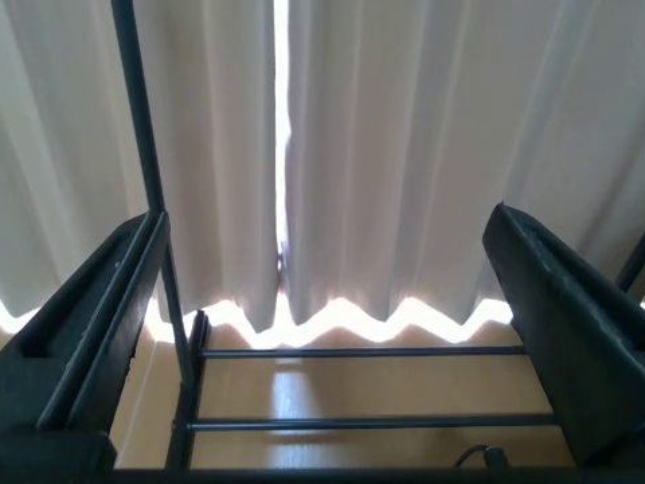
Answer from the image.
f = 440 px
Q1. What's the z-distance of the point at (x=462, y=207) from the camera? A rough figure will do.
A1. 89cm

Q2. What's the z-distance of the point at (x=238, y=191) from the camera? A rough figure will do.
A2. 83cm

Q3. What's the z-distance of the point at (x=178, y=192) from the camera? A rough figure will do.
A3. 83cm

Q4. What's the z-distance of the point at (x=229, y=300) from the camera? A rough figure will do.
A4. 103cm

